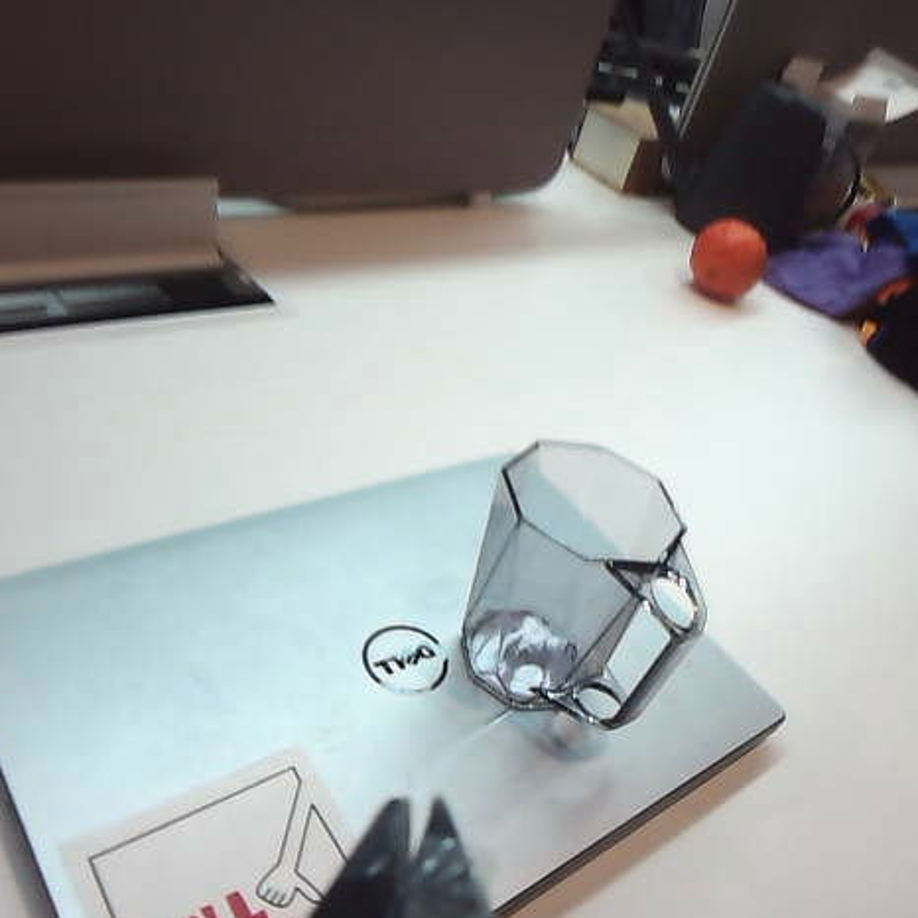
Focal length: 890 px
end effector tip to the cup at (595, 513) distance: 31.1 centimeters.
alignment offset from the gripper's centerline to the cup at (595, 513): Right by 4.7 centimeters; down by 13.0 centimeters.
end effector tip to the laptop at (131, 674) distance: 30.9 centimeters.
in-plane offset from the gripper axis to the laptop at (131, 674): Left by 14.5 centimeters; down by 16.9 centimeters.
